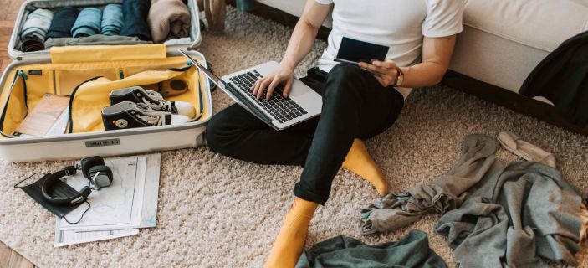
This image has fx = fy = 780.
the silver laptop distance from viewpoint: 2.3 m
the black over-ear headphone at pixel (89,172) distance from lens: 2.3 m
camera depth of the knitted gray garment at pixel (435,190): 2.3 m
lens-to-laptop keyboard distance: 2.3 m
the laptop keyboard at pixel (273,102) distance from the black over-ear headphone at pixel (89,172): 0.6 m
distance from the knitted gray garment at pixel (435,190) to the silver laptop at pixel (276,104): 0.5 m
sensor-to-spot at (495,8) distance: 2.3 m
